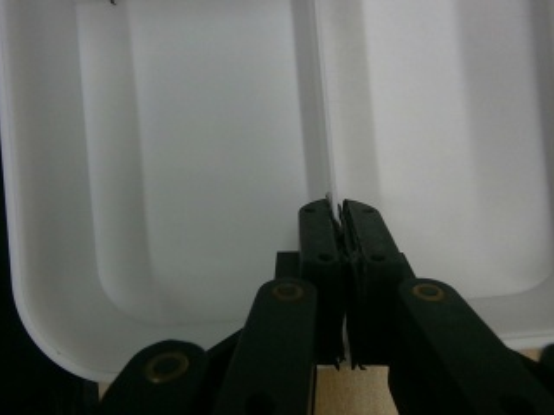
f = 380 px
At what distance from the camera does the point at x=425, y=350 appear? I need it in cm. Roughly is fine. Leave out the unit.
6
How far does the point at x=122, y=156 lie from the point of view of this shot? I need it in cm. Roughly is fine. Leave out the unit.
18
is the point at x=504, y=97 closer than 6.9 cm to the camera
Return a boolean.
False
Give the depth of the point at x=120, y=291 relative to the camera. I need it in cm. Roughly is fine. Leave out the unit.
18
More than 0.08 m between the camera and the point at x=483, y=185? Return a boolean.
True
